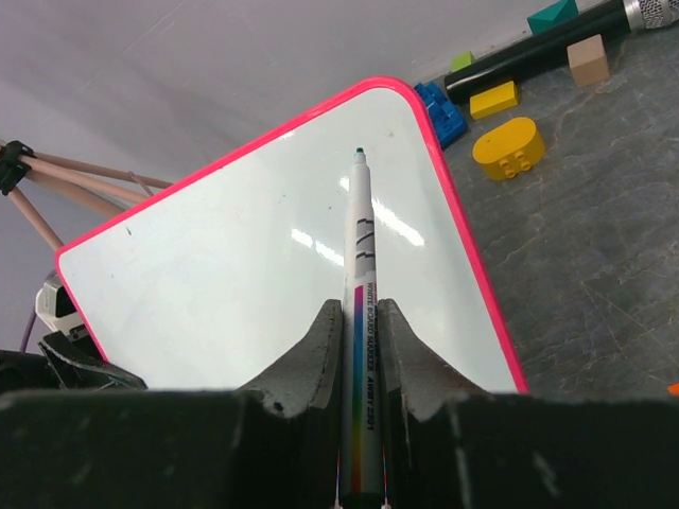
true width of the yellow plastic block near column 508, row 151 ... 6.0 cm
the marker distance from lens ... 9.1 cm
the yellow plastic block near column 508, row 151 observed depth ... 43.0 cm
